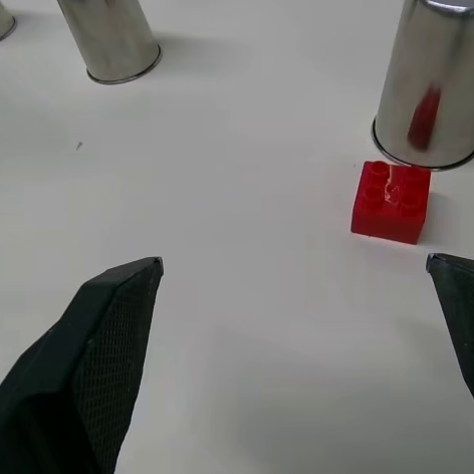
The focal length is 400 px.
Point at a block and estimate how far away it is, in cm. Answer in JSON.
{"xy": [392, 202], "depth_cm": 18.1}
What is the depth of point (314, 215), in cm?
20.5
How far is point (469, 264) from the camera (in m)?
0.09
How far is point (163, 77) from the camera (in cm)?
28.8
